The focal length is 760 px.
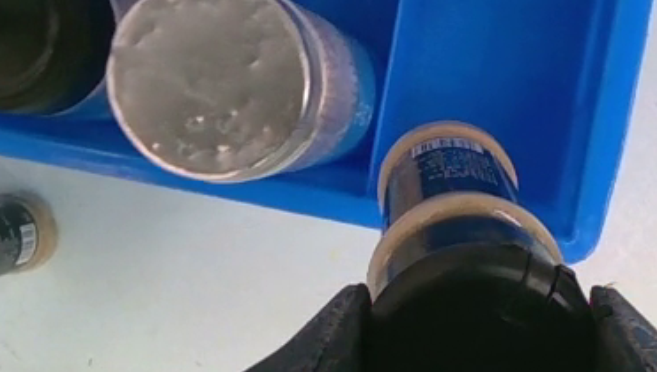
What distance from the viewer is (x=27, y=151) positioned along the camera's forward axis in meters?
0.315

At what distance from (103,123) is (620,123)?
20.1 centimetres

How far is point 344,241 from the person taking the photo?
0.378m

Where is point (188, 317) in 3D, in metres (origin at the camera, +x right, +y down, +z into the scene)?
(-0.067, 0.066, 0.400)

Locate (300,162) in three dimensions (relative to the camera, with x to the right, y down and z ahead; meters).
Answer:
(-0.007, -0.007, 0.242)

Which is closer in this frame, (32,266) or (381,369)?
(381,369)

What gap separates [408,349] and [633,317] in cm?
3.7

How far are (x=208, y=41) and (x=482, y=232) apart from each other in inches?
4.65

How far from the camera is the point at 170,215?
39.7 centimetres

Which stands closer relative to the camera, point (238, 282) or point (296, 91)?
point (296, 91)

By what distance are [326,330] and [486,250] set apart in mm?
28

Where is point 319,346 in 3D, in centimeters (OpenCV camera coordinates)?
(-0.1, 2.3, 11.0)

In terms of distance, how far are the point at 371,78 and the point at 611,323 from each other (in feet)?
0.700

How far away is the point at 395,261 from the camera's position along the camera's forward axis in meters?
0.133

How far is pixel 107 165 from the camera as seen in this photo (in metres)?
0.310

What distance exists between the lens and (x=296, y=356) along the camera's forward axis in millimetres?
107

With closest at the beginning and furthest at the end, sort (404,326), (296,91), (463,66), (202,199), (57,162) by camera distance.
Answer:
(404,326) → (296,91) → (57,162) → (463,66) → (202,199)

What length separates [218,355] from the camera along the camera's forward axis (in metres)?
0.398

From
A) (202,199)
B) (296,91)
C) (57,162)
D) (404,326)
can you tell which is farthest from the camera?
(202,199)

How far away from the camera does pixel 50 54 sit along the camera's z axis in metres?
0.277

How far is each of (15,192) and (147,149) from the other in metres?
0.213

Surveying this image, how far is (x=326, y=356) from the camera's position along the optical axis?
10.5 cm

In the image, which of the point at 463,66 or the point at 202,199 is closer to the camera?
the point at 463,66
